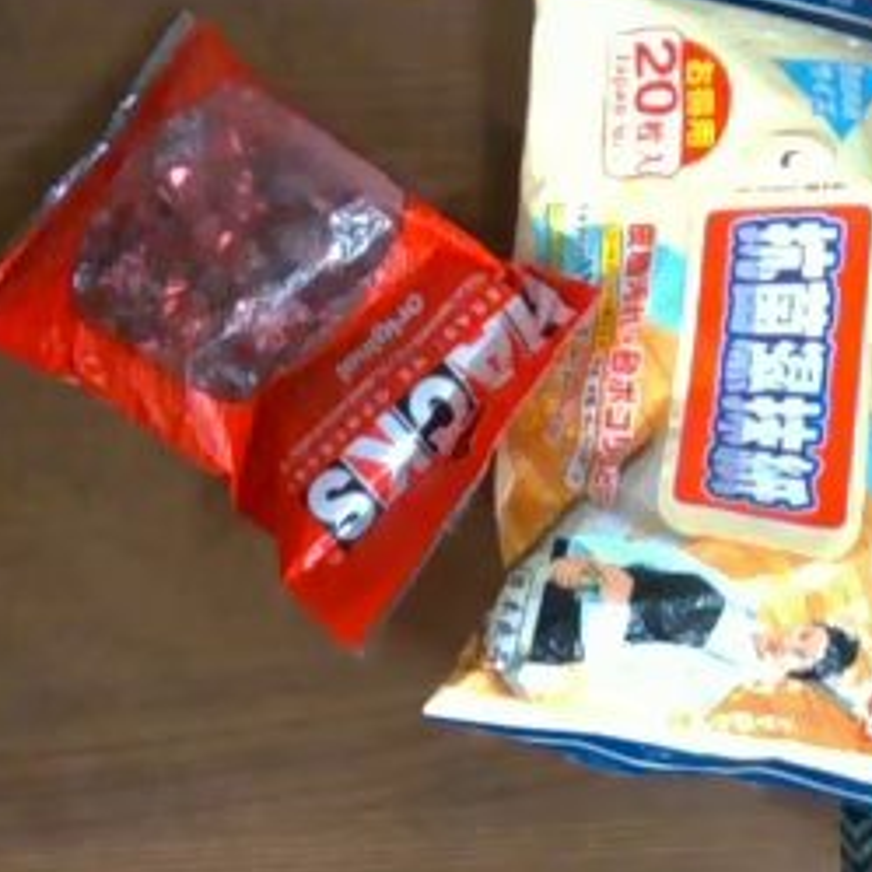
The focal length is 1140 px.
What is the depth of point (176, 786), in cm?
33.7
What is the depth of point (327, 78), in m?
0.33
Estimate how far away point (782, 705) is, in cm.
29.4
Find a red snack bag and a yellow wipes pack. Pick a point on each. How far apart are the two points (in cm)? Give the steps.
Red snack bag: at (232, 281), depth ≈ 30.0 cm
Yellow wipes pack: at (761, 110), depth ≈ 29.5 cm
Difference across the image ≈ 14.5 cm
Depth difference = 30.0 - 29.5 = 0.5 cm
Straight-line distance = sqrt(difference across the image^2 + depth difference^2) = sqrt(14.5^2 + 0.5^2) = 14.5 cm
